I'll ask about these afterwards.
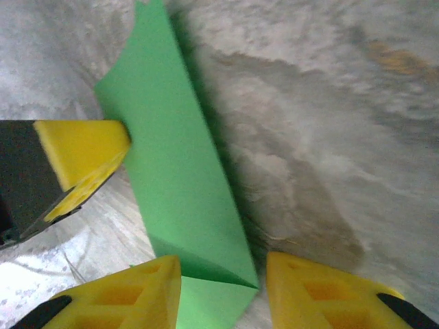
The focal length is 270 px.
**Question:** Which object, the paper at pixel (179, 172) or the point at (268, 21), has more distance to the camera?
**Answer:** paper at pixel (179, 172)

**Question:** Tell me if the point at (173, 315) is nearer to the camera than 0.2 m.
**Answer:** yes

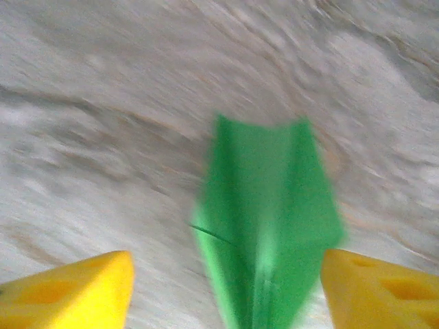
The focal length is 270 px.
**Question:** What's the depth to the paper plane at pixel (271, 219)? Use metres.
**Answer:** 0.213

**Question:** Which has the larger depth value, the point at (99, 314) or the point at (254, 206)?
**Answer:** point at (254, 206)

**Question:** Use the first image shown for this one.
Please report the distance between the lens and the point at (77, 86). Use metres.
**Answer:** 0.176

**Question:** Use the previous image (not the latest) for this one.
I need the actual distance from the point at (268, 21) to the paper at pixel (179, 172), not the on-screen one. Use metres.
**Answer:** 0.069

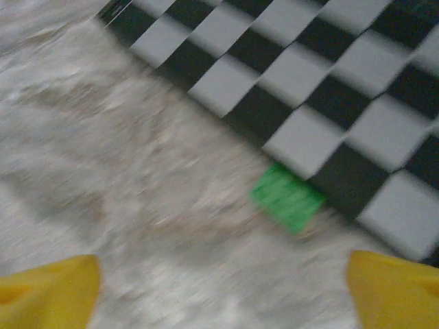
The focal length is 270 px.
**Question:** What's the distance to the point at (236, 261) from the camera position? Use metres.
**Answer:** 0.219

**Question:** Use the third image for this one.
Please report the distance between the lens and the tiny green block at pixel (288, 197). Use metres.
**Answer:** 0.203

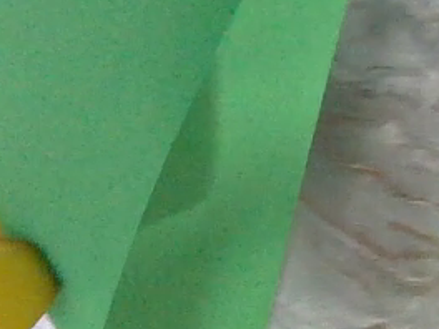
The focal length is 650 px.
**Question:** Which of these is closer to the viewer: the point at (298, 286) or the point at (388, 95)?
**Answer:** point at (388, 95)

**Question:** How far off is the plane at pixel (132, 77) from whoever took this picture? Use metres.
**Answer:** 0.104

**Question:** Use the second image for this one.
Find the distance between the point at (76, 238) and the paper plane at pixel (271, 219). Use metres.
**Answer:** 0.156

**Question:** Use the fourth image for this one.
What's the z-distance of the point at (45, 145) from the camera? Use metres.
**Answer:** 0.121

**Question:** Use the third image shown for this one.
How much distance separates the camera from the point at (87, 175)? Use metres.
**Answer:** 0.265

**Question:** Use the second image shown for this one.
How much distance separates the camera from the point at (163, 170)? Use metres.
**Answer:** 0.222

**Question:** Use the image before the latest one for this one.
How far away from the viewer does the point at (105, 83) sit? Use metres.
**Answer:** 0.292

